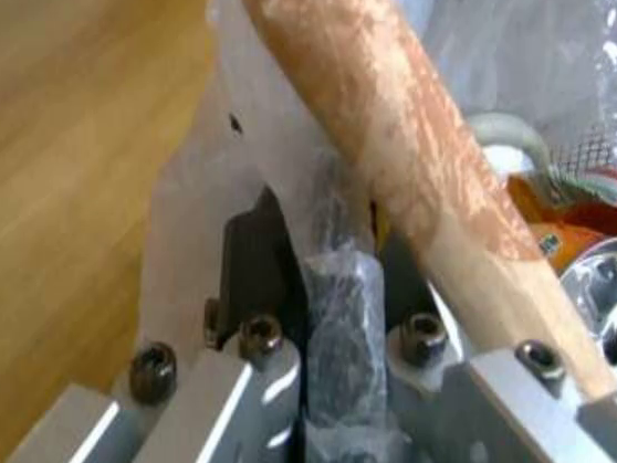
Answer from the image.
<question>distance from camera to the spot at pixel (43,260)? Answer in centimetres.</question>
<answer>~32.9 cm</answer>
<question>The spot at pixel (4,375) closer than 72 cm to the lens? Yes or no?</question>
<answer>yes</answer>
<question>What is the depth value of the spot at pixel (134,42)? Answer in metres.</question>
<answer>~0.444 m</answer>
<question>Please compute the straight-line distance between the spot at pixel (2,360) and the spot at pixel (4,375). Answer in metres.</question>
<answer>~0.007 m</answer>
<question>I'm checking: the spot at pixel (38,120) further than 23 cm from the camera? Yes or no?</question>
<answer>yes</answer>
